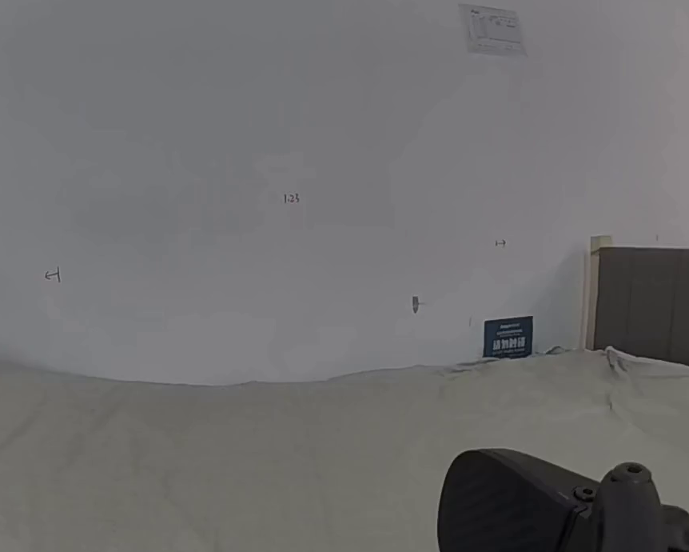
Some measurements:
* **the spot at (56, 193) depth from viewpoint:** 100.6 cm
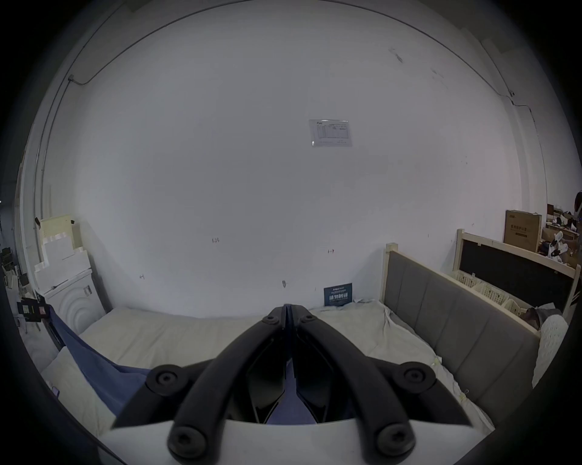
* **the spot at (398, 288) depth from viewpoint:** 73.1 cm
